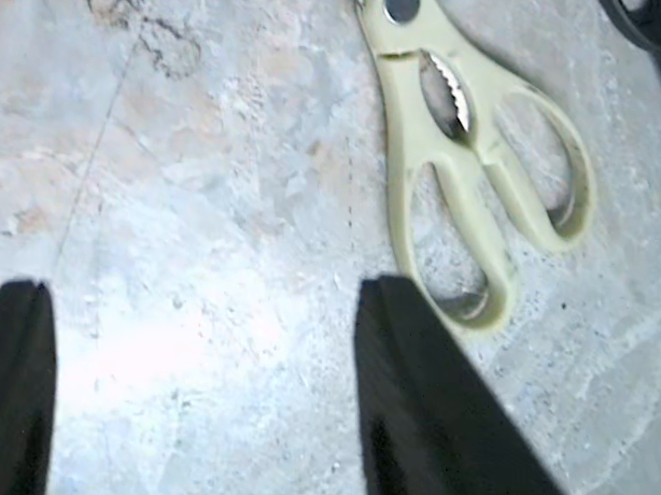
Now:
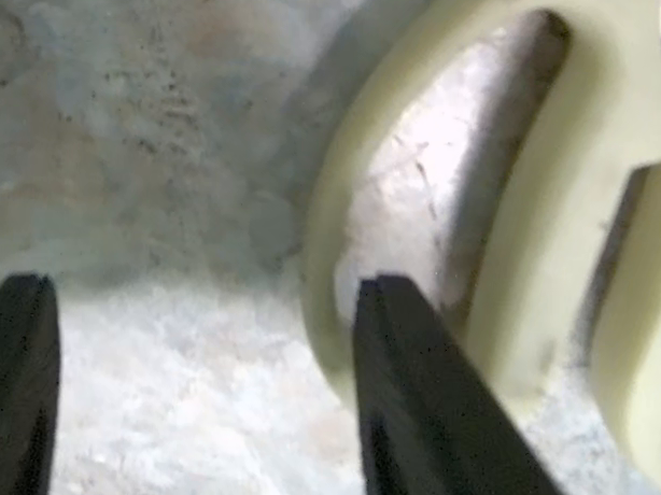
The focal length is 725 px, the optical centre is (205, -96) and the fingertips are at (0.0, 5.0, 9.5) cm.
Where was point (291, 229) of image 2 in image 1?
[295, 165]
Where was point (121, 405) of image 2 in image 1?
[206, 252]
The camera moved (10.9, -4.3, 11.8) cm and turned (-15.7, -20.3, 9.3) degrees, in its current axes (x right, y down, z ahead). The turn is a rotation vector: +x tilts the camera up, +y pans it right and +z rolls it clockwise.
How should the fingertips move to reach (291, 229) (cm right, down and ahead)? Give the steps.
Match in image 1: (295, 165)
Lens distortion: small
Without the rotation = (295, 165) rotated by (15.7, 20.3, -9.3) degrees = (596, -68)
Parallax in x = 596 - 291 = 305 px
Pixels from centre = 596 - 205 = 391 px
Depth = (focal length * move right - pixels from centre * move ahead) / parallax = (725 * 10.9 - 391 * 11.8) / 305 = (7902.5 - 4613.8) / 305 = 3288.7 / 305 = 10.8 cm
Right of the camera ≈ 1.3 cm
Down from the camera ≈ 4.5 cm
Offset = (right, down, depth) - fingertips = (1.3, 4.5, 10.8) - (0.0, 5.0, 9.5) = (1.3, -0.5, 1.3) cm
Is that point where the fingertips would close? maybe
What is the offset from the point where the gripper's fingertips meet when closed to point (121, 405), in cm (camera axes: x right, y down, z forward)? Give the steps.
Match in image 1: (206, 252)
Lens distortion: small
Without the rotation = (206, 252) rotated by (15.7, 20.3, -9.3) degrees = (504, 21)
Parallax in y = 21 - 405 = -384 px
Pixels from centre = 21 - (-96) = 117 px
Depth = (focal length * move down - pixels from centre * move ahead) / parallax = (725 * (-4.3) - 117 * 11.8) / (-384) = (-3117.5 - 1380.6) / (-384) = -4498.1 / (-384) = 11.7 cm
Right of the camera ≈ -1.4 cm
Down from the camera ≈ 7.6 cm
Offset = (right, down, depth) - fingertips = (-1.4, 7.6, 11.7) - (0.0, 5.0, 9.5) = (-1.4, 2.6, 2.2) cm
Is that point where the fingertips would close? no
